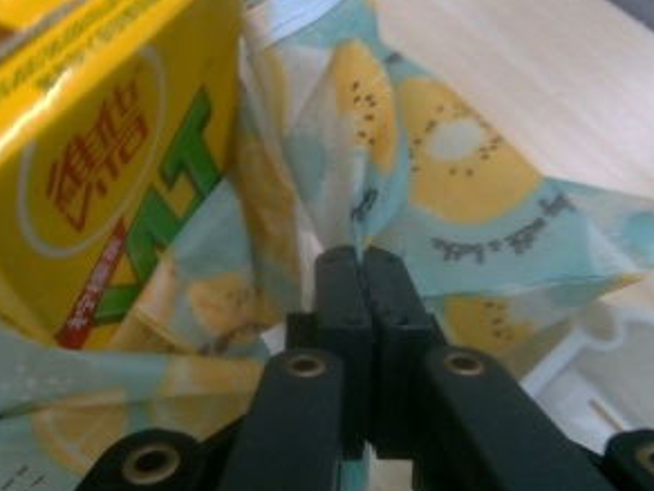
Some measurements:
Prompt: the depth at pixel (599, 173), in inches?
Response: approx. 9.4 inches

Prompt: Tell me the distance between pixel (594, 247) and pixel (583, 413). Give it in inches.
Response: approx. 3.2 inches

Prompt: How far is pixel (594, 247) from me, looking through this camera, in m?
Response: approx. 0.115 meters

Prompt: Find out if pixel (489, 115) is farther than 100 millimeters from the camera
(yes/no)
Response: yes

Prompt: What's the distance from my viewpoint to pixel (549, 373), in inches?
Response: approx. 5.4 inches

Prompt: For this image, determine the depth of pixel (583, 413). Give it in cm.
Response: approx. 16.7 centimeters

